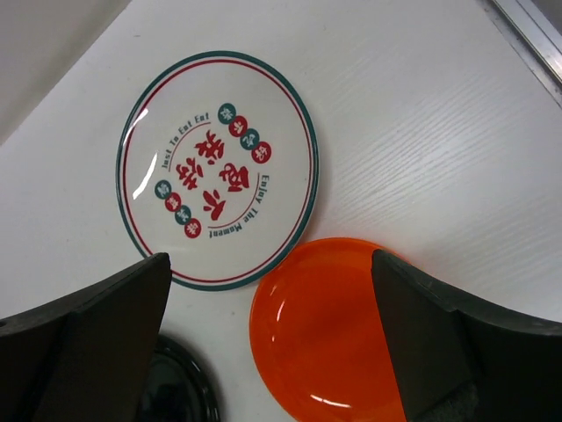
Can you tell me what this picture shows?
It shows a white plate with red and green lettering, a glossy orange dish and part of a shiny black dish on a pale surface, with two dark gripper fingers in front.
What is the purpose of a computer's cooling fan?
It moves air through the computer to carry heat away from its parts.
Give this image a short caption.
Dishes on a pale surface below a gripper
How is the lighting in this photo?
The light is fairly dim and soft, with a few bright reflections on the shiny dishes.
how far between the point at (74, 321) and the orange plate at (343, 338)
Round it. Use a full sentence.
Measured point to point, the point at (74, 321) and the orange plate at (343, 338) are 22 centimeters apart.
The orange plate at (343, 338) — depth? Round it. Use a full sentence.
Measured from the camera, the orange plate at (343, 338) is 26 centimeters away.
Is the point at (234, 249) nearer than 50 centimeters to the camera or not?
yes
